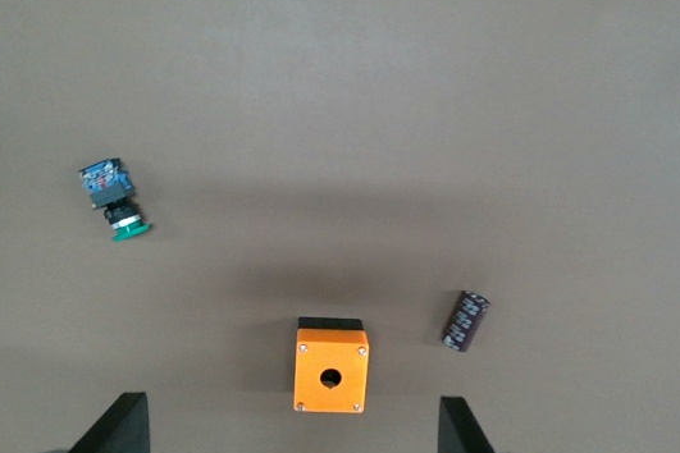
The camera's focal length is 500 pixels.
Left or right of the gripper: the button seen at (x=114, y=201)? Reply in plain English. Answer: The side of the gripper that the button seen at (x=114, y=201) is on is the left.
